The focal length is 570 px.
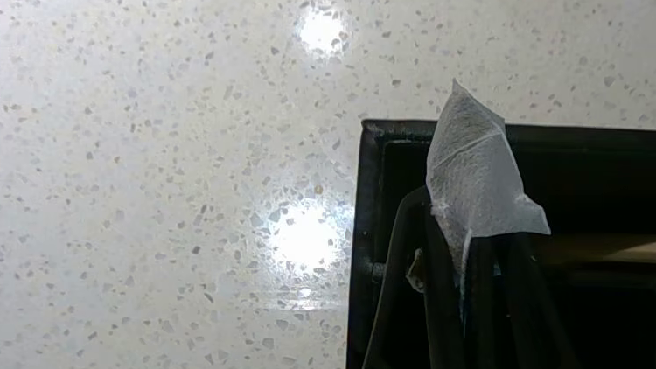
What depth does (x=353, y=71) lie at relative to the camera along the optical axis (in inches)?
10.30

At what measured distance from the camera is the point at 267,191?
0.819 feet

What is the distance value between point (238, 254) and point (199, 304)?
1.01 inches

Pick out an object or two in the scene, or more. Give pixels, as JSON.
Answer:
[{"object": "tea bag", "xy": [480, 179]}]

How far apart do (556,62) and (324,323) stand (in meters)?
0.156

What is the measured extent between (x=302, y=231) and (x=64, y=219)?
4.15 inches

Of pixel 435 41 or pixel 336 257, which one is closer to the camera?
pixel 336 257

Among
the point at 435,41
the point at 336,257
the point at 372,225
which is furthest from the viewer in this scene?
the point at 435,41

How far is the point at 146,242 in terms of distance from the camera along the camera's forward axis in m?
0.252

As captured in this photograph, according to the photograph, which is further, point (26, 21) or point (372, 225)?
point (26, 21)

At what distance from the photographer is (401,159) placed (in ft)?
0.462

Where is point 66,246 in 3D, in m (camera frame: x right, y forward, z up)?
(-0.111, 0.258, -0.027)

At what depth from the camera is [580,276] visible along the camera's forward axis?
5.58 inches

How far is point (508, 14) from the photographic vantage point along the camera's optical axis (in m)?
0.259

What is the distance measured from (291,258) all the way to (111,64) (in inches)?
5.14

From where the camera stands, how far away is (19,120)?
283mm

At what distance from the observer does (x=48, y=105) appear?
11.16 inches

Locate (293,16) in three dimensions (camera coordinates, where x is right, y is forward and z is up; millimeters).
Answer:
(-15, 276, 79)
